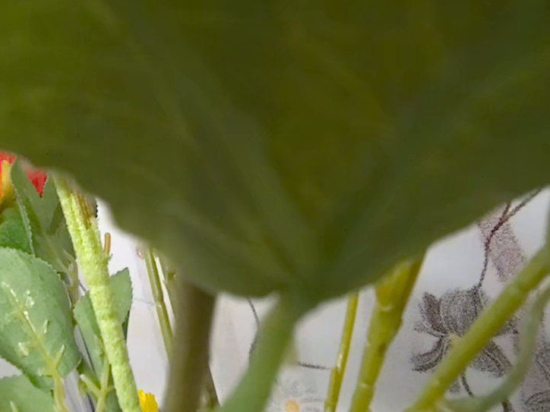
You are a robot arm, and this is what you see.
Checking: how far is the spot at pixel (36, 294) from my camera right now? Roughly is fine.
About 0.18 meters

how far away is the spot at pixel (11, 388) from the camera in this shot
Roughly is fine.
About 0.17 meters

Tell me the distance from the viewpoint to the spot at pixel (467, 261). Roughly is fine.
About 0.52 meters

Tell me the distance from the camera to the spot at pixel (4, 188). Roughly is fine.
About 0.23 meters

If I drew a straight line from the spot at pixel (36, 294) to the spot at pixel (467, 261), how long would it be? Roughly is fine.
About 0.43 meters

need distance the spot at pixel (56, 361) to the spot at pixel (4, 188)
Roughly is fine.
About 0.10 meters

